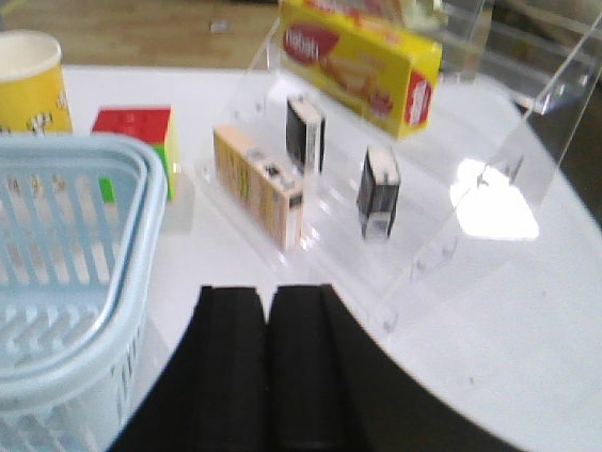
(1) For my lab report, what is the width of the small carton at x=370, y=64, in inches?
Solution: roughly 3.3 in
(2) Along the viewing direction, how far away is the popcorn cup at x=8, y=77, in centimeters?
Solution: roughly 52.9 cm
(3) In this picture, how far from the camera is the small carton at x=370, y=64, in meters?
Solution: roughly 0.479 m
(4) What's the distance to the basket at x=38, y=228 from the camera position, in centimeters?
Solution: roughly 45.8 cm
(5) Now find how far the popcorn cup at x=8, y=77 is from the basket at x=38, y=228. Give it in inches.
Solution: roughly 6.7 in
